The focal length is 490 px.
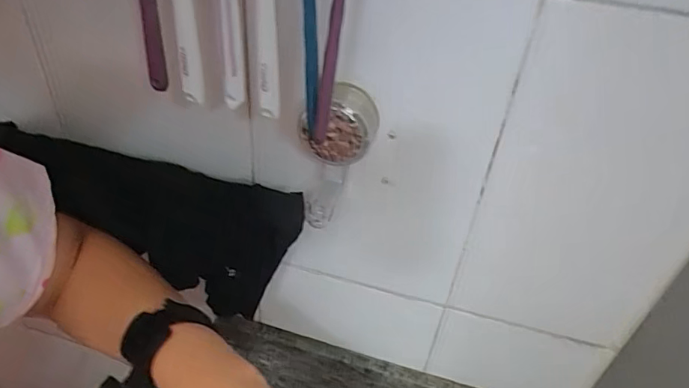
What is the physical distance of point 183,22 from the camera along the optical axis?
30.2cm

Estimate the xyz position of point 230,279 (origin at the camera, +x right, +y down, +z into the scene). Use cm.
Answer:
(-9.9, 7.4, 42.5)

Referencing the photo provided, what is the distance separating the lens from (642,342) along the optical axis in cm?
44.0

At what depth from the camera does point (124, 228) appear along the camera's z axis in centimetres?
41.7

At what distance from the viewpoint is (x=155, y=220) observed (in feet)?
1.351

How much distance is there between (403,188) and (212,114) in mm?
171

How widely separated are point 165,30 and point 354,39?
0.663 ft

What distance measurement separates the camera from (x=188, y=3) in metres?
0.292

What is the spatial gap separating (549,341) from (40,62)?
0.540 m

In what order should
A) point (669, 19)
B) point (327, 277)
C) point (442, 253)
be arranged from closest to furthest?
point (669, 19) → point (442, 253) → point (327, 277)

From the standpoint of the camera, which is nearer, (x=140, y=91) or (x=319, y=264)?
(x=140, y=91)

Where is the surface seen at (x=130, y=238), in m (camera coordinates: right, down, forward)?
(-0.182, 0.038, 0.420)

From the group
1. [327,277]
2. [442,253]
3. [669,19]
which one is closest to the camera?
[669,19]

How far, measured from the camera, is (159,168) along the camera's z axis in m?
0.410

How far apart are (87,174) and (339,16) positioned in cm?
26.4

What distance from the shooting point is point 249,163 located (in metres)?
0.431

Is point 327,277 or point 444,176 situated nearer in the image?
point 444,176

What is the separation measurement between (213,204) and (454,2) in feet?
0.790

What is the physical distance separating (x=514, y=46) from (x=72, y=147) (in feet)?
1.274

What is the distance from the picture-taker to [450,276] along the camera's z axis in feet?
1.542

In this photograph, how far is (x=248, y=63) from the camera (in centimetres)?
33.3

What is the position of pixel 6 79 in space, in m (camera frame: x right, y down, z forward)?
(-0.312, -0.105, 0.454)
